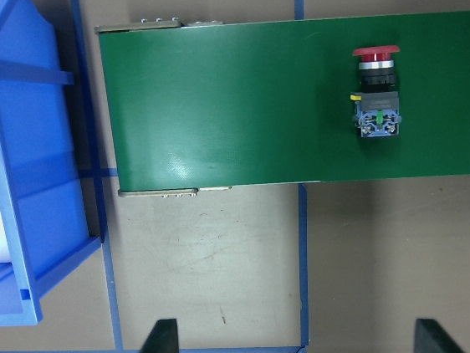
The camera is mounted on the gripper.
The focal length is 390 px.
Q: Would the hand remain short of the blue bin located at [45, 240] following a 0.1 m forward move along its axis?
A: yes
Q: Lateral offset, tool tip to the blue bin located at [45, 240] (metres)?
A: left by 0.232
